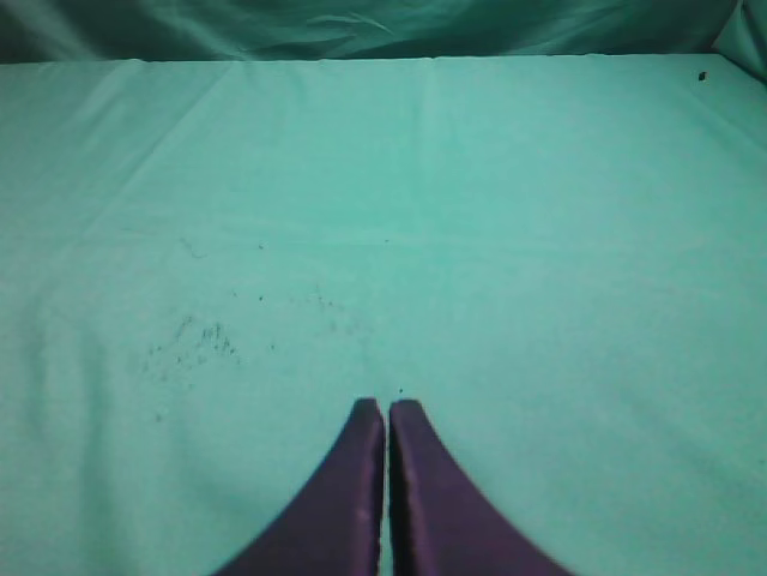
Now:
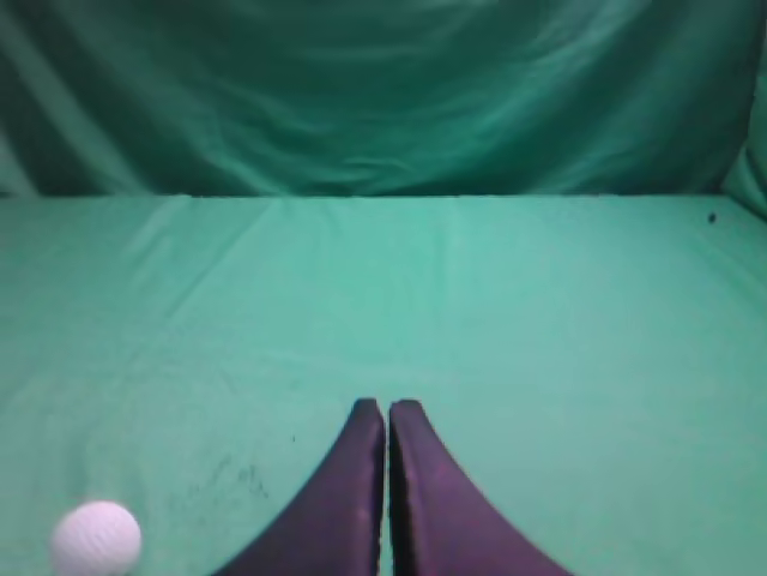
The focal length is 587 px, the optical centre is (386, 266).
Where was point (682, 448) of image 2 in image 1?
[657, 298]
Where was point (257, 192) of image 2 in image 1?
[215, 55]
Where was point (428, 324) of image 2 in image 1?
[401, 187]
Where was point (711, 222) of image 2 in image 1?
[701, 81]
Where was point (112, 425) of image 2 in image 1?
[66, 289]
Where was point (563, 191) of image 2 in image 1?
[547, 50]
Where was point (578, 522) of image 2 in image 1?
[549, 368]
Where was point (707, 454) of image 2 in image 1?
[682, 303]
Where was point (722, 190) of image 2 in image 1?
[714, 48]
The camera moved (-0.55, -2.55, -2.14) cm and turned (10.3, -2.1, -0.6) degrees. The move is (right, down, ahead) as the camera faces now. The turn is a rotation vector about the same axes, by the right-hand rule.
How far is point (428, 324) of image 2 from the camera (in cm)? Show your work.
In image 1: (401, 187)
Lens distortion: small
Corrected for the turn = (401, 187) rotated by (-10.3, 2.1, 0.6) degrees = (423, 293)
Disparity in y = 293 - 324 = -31 px
Pixels from centre = 293 - 266 = 27 px
Depth = (focal length * move down - pixels from centre * move ahead) / disparity = (587 * (-2.55) - 27 * (-2.14)) / (-31) = (-1496.85 - (-57.78)) / (-31) = -1439.07 / (-31) = 46.4 cm
